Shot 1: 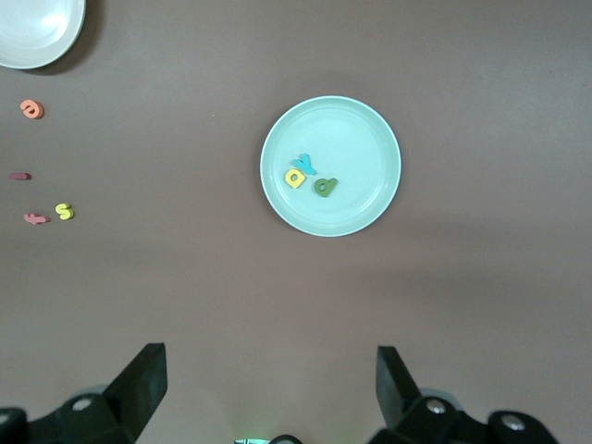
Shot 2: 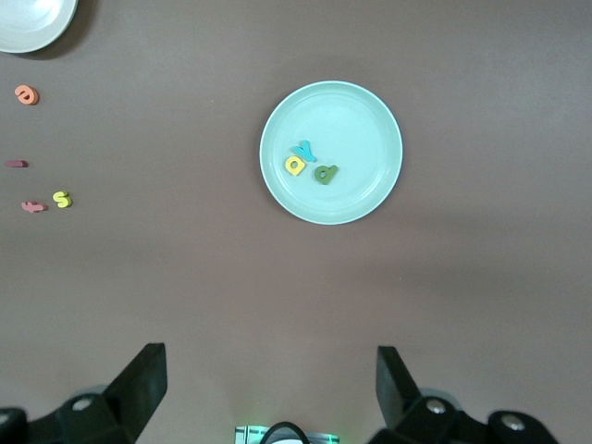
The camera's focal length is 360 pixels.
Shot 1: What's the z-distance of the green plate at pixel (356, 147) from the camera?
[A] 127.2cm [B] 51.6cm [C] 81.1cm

B

